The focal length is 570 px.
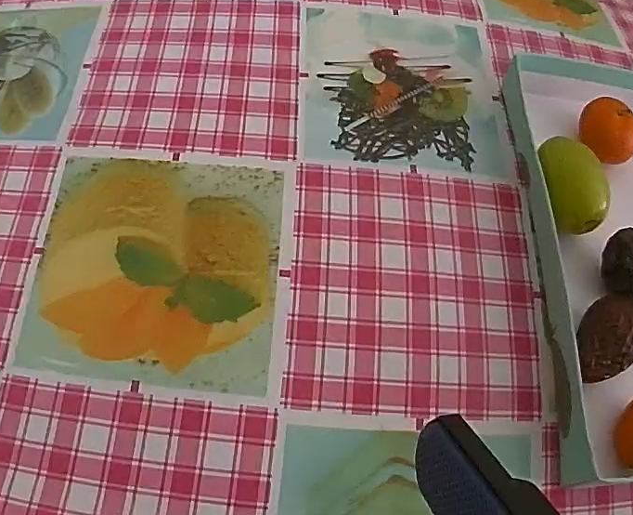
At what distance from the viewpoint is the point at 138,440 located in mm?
219

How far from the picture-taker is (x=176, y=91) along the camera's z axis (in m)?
0.305

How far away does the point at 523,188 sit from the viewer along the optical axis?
0.991 feet

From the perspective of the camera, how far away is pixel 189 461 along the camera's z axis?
0.716ft

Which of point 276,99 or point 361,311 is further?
point 276,99

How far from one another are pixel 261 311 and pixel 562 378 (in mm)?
143

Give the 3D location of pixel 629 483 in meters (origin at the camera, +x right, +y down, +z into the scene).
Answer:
(0.161, 0.107, 0.236)

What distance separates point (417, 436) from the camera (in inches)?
9.33

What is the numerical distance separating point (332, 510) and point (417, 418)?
2.12 inches

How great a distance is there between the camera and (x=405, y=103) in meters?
0.319

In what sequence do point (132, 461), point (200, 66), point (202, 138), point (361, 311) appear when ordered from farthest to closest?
point (200, 66), point (202, 138), point (361, 311), point (132, 461)

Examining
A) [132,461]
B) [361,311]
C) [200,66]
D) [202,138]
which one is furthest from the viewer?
[200,66]

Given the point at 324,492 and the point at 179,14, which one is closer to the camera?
the point at 324,492

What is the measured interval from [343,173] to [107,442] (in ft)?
0.567

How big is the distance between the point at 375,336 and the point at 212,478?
0.308 ft

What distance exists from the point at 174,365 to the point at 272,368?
0.042 meters

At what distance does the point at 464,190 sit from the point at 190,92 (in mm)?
160

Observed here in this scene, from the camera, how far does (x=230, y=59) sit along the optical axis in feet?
1.050

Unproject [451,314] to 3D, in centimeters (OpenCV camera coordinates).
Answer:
(6.4, 2.6, 26.4)

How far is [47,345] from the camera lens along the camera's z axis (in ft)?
0.761

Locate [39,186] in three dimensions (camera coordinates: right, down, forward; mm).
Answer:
(-141, -37, 267)

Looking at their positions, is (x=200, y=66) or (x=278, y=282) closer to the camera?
(x=278, y=282)

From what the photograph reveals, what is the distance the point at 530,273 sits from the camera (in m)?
0.279
